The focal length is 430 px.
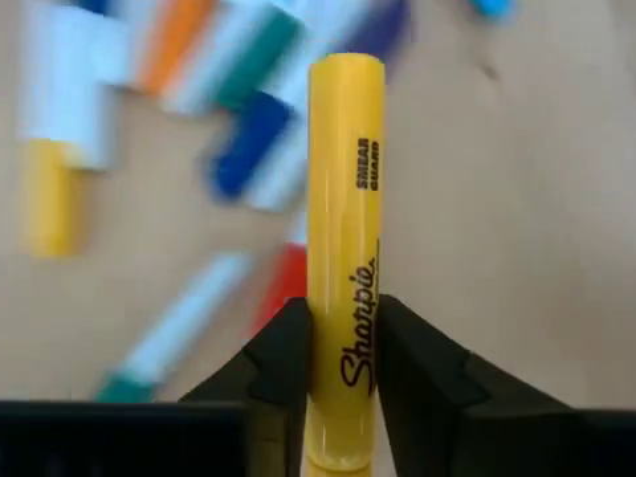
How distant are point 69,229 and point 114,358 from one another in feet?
0.15

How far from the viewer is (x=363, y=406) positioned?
0.09m

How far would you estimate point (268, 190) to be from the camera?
137 millimetres

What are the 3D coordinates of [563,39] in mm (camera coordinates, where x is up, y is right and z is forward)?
(73, 89, 163)

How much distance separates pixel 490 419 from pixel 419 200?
0.11 m

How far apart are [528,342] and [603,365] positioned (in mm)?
28

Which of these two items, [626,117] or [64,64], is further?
[626,117]

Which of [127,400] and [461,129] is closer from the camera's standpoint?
[127,400]

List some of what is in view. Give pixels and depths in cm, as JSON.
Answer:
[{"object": "yellow highlighter", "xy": [343, 239], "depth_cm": 9.0}]

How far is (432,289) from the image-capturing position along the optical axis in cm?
14.7

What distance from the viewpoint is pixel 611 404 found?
152 millimetres

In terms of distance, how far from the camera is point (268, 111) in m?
0.14

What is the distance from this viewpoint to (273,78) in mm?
139

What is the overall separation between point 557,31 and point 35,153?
0.19 metres

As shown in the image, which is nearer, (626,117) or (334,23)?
(334,23)

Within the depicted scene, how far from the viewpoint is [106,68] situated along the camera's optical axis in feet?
0.44

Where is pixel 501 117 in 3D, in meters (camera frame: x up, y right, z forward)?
(0.043, 0.065, 0.157)

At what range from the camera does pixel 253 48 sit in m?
0.14
